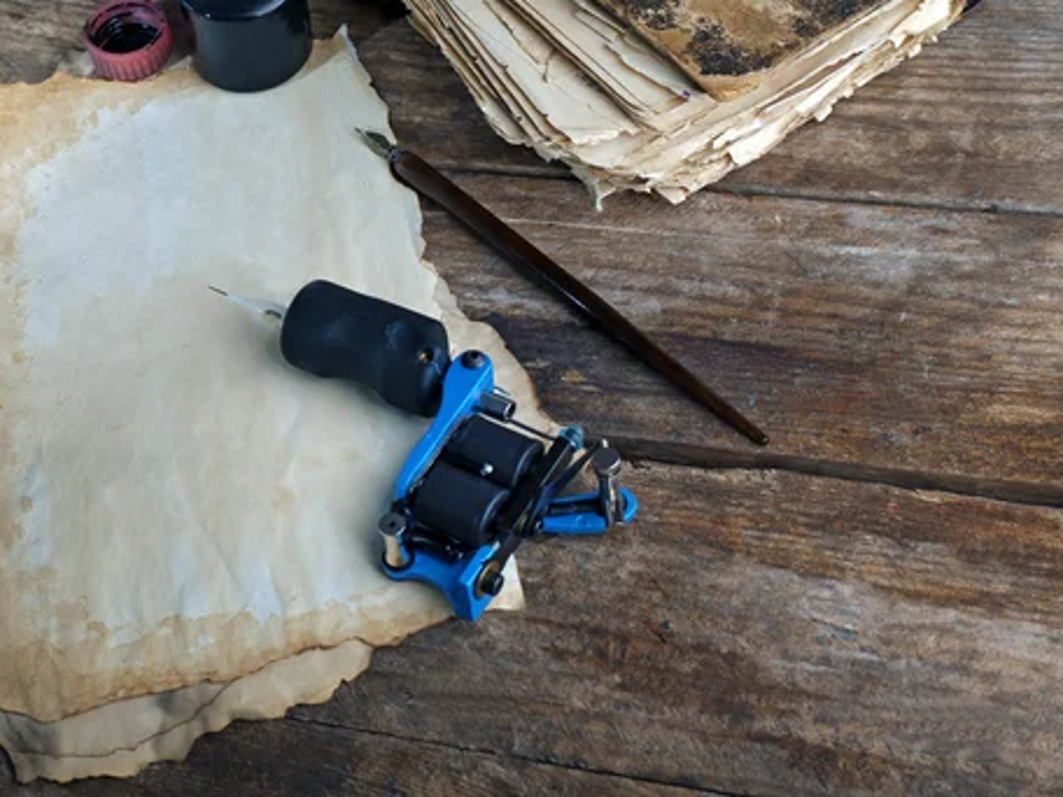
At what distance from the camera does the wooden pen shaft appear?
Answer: 65.3 centimeters
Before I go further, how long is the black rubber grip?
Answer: 5.0 centimeters
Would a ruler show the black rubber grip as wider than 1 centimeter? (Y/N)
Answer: Y
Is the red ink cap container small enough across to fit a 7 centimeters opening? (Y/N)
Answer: Y
